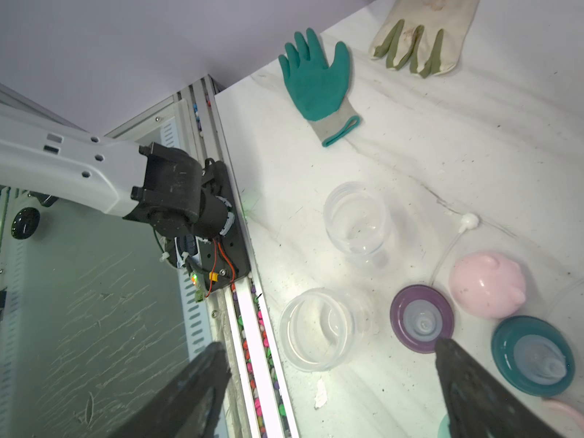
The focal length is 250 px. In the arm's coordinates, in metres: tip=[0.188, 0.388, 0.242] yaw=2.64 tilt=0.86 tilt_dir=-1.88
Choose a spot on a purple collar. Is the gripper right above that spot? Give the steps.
Purple collar: at (422, 319)
Spot straight below the gripper: (369, 329)
Error right in the picture ≈ 0.058 m
Error up in the picture ≈ 0.011 m
Picture right, in the arm's axes = (cos(yaw), sin(yaw)) = (cos(2.64), sin(2.64)) = (-0.877, 0.481)
Picture up, in the arm's axes = (-sin(yaw), cos(yaw)) = (-0.481, -0.877)
Move = error right · picture right + error up · picture up = 0.058 · (-0.877, 0.481) + 0.011 · (-0.481, -0.877) = (-0.056, 0.018) m
Goal = tip + move = (0.188, 0.388) + (-0.056, 0.018) = (0.132, 0.406) m
Length of the move = √((-0.056)² + 0.018²) = 0.059 m
Lined up (within 0.02 m)? 0.059 ≥ 0.02, so no
